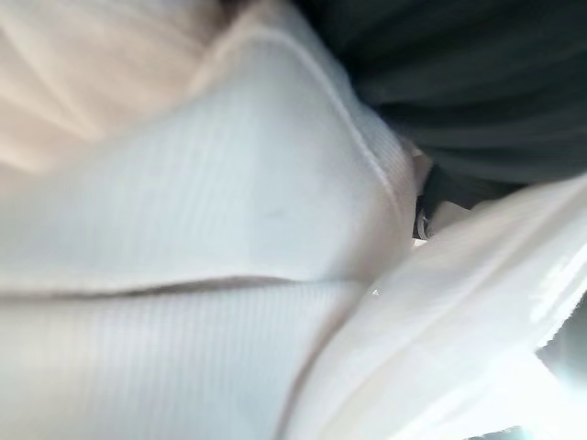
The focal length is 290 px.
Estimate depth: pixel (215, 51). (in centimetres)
approximately 6.2 cm

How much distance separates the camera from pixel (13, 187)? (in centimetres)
approximately 6.2 cm

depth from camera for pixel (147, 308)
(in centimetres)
approximately 6.6 cm

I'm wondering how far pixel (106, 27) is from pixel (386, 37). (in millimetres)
approximately 59 mm

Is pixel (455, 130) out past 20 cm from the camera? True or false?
false

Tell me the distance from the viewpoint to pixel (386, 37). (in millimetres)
approximately 56 mm

